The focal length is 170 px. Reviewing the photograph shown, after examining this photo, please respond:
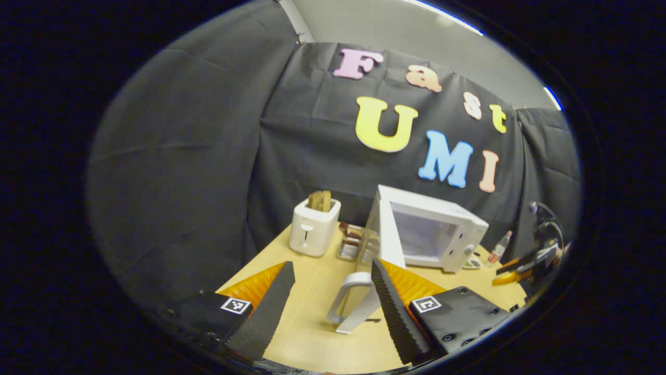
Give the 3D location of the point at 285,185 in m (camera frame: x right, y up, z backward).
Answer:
(-0.260, 0.036, -0.886)

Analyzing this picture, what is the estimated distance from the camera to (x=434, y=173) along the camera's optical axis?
83.2 centimetres

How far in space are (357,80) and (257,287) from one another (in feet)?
3.48

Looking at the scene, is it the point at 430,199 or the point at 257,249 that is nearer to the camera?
the point at 430,199

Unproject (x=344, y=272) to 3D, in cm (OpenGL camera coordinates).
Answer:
(3.9, -30.1, -48.9)

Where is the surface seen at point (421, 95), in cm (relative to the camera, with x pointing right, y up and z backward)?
(54.0, 66.1, -74.5)

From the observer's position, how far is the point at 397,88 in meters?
0.76

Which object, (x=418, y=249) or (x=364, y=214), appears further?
(x=364, y=214)

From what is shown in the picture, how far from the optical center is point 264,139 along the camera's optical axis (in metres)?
0.82

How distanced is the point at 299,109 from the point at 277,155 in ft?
1.04

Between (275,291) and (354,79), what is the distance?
3.493ft

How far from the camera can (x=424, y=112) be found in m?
0.77

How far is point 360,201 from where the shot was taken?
878 millimetres

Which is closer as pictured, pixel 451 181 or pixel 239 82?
pixel 239 82

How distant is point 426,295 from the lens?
7.2cm

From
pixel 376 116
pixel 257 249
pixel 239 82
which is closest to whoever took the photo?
pixel 239 82

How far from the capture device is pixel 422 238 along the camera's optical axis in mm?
648

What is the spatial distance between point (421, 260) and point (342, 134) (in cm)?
75.8

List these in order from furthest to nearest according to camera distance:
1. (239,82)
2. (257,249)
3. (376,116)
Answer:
(257,249) → (376,116) → (239,82)

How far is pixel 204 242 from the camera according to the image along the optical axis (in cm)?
55.5

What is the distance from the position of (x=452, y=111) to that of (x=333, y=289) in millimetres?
1221

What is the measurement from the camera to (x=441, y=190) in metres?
0.85

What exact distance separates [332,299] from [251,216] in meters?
0.80
